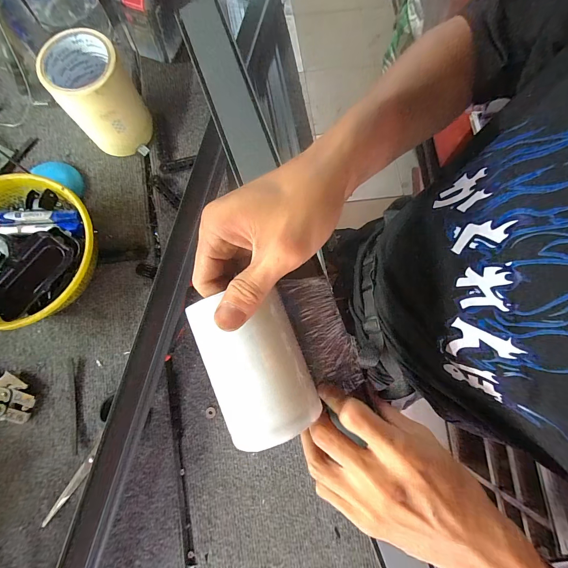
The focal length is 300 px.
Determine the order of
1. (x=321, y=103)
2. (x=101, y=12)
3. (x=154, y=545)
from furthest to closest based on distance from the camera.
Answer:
(x=321, y=103) → (x=101, y=12) → (x=154, y=545)

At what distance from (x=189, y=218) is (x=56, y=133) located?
248 millimetres

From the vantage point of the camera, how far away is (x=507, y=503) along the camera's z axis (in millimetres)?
1014

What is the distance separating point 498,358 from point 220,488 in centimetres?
35.0

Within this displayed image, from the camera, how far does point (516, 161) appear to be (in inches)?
8.68

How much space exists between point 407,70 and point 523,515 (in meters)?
1.277

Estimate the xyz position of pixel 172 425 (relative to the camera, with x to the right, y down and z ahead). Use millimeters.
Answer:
(-145, 183, 391)

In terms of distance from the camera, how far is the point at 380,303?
1.225 ft

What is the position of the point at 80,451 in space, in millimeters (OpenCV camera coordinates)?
(-258, 211, 376)

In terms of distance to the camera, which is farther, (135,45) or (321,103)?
(321,103)

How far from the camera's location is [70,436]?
1.247 ft

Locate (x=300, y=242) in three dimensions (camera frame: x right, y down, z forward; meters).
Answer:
(0.009, -0.024, 0.177)

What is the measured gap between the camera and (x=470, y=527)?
0.206 metres

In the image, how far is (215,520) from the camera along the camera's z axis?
0.380 metres

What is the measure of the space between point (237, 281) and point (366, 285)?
26.2 cm

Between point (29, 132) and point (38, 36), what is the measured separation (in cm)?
12.8

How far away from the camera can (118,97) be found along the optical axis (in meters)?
0.362

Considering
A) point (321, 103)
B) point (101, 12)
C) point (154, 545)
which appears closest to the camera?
point (154, 545)

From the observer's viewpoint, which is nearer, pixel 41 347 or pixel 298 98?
pixel 41 347

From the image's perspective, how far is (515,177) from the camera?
0.219 meters

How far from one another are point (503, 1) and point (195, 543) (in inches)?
24.43

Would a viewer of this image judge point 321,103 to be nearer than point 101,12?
No

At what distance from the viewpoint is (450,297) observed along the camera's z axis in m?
0.281
